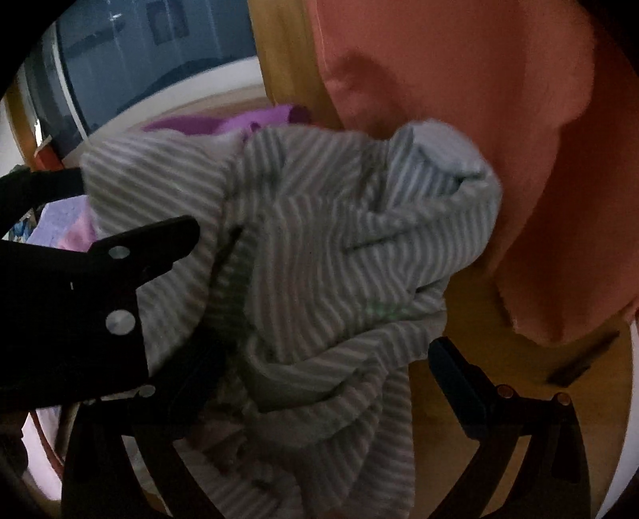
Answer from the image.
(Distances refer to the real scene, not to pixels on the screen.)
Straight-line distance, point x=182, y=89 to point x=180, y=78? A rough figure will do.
around 2 centimetres
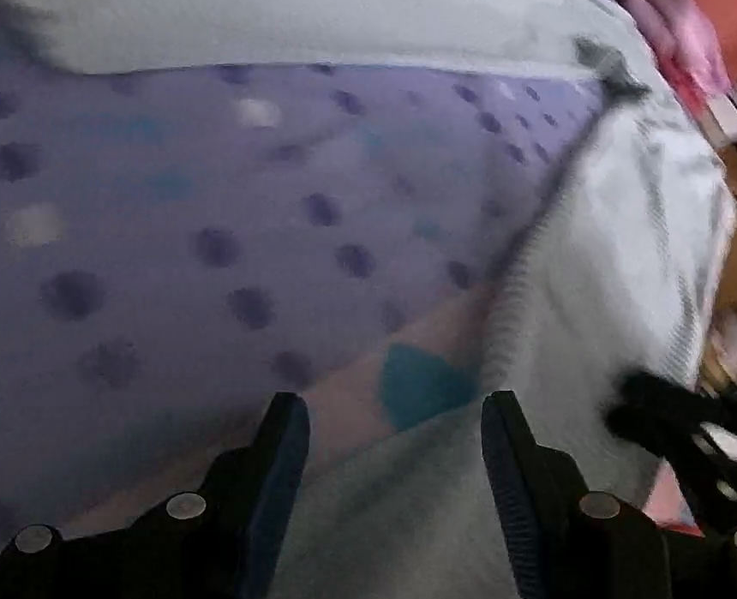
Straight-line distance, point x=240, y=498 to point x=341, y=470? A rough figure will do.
around 5 centimetres
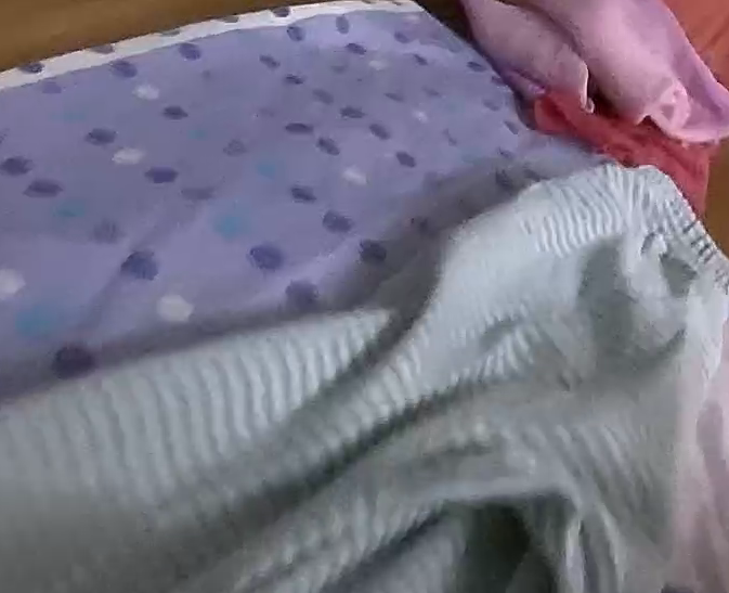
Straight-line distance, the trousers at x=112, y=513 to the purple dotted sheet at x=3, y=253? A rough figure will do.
around 11 centimetres
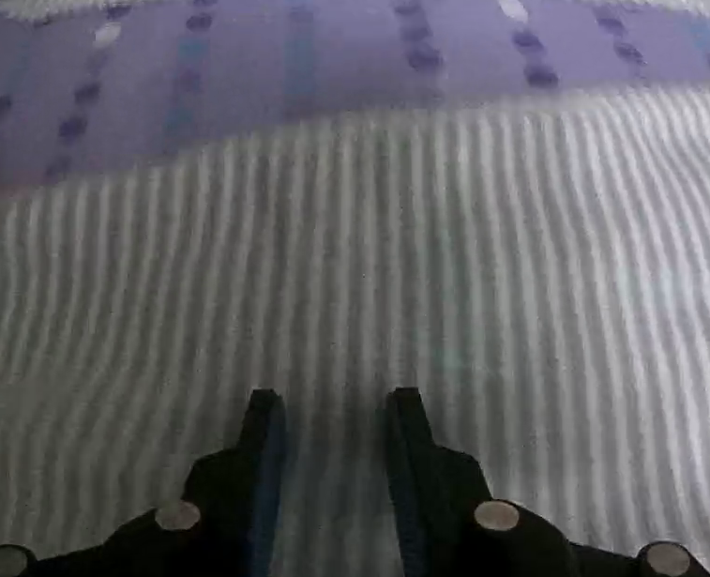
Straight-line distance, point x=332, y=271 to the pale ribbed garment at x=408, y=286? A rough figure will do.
around 2 centimetres
